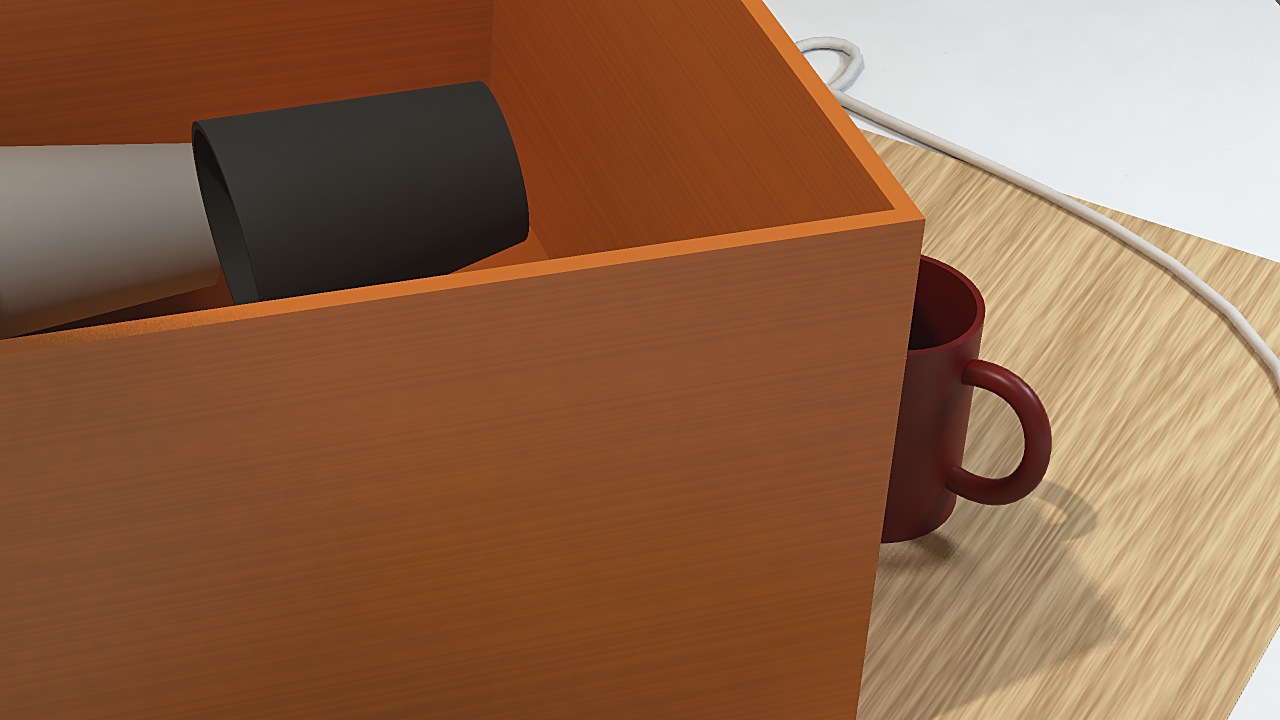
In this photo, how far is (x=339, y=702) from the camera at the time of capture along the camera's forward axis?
102.4cm

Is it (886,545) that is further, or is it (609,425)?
(886,545)

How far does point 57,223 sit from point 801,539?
344mm

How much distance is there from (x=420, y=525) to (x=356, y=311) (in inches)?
3.39

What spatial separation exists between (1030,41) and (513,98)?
29.0 centimetres

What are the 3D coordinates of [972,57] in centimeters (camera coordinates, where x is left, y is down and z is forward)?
(-15.4, -14.0, 151.0)

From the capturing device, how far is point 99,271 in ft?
4.08

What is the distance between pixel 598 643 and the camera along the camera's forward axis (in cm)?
104.8

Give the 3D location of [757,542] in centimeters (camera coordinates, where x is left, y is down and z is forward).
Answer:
(-3.8, 5.8, 104.6)

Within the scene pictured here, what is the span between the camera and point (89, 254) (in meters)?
1.24

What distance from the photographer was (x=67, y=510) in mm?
943

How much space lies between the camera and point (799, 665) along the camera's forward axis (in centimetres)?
108.5

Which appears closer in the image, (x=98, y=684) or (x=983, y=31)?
(x=98, y=684)

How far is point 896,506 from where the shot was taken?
3.950ft

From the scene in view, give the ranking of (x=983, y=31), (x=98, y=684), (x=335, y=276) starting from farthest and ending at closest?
(x=983, y=31) > (x=335, y=276) > (x=98, y=684)

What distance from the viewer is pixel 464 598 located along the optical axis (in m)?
1.02

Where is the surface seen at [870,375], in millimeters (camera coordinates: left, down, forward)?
(-72, 5, 1020)

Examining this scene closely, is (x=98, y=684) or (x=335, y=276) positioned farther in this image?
(x=335, y=276)

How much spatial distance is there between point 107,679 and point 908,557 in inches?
13.51

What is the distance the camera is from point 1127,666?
3.825 ft

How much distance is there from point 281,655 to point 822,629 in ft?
0.61

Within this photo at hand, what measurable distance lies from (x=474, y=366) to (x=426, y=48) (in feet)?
1.41

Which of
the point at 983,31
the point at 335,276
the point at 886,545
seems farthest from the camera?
the point at 983,31
